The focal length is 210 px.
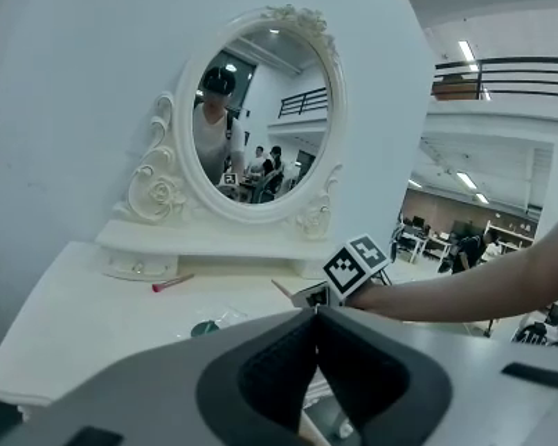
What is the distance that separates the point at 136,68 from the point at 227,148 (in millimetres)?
336

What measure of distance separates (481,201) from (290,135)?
5.588 m

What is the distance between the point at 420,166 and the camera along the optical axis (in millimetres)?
3784

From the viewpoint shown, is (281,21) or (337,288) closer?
(337,288)

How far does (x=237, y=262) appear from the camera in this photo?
661 mm

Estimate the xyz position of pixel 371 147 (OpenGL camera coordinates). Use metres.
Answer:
(0.395, 0.325, -0.807)

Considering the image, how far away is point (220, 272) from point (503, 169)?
484.7cm

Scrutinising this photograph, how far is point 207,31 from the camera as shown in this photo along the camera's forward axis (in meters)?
0.436

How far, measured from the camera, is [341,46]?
0.586 meters

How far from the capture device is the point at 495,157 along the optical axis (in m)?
2.351

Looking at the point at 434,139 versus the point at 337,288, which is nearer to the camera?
the point at 337,288

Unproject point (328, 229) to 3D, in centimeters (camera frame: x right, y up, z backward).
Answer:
(19.4, -2.6, -80.4)

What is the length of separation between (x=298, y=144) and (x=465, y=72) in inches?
143.18

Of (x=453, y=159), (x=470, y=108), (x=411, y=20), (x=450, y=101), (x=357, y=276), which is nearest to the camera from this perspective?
(x=357, y=276)

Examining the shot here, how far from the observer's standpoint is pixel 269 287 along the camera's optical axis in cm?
59.4

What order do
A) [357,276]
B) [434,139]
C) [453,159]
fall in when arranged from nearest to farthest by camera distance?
1. [357,276]
2. [434,139]
3. [453,159]

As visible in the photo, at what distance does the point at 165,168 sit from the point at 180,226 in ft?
0.525

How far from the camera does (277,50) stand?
0.538 m

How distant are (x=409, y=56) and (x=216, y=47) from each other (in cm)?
97.0

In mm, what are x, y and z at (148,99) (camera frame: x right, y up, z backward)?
(-350, 311, -460)

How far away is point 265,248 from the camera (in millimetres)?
620

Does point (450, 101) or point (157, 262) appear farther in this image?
point (450, 101)

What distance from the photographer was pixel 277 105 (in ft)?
2.038
